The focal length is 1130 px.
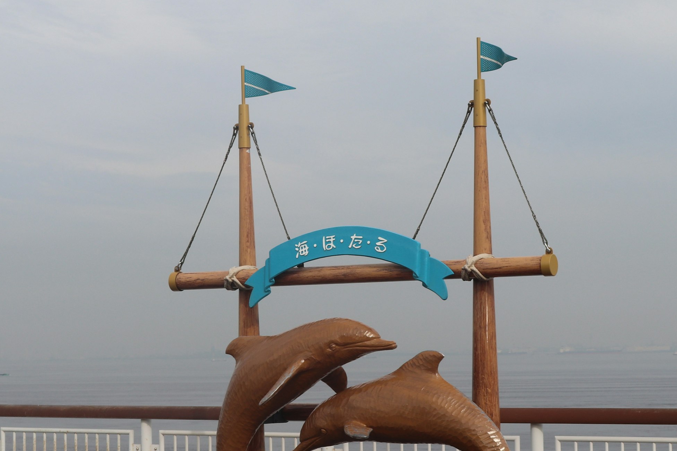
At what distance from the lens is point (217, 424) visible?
7162mm

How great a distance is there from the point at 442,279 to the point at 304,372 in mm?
954

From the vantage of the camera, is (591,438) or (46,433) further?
(46,433)

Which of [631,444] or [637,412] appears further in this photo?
[631,444]

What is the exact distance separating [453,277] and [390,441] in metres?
1.04

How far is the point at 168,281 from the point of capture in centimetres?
717

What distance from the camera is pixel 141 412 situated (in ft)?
25.0

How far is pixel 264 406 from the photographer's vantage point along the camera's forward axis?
5.98m

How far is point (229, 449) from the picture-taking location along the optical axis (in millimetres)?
6147

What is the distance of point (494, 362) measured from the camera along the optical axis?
19.0 feet

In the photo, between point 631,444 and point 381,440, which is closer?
point 381,440

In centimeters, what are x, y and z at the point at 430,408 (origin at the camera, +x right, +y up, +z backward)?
(44, -89, -546)

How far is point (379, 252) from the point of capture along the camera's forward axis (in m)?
6.25

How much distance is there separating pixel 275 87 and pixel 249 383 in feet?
7.23

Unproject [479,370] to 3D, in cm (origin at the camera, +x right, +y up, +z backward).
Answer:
(75, -77, -598)

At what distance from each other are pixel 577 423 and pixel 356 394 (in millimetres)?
1586

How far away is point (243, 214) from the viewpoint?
6962 millimetres

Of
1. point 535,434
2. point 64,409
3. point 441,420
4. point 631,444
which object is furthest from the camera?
point 631,444

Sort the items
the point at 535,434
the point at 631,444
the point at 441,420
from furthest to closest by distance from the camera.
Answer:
1. the point at 631,444
2. the point at 535,434
3. the point at 441,420

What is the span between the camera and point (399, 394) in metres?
5.53

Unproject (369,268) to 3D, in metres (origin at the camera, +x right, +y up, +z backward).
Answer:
(0.17, -0.25, -6.43)

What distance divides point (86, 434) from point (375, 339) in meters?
3.83

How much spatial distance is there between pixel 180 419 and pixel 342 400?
2.49 metres
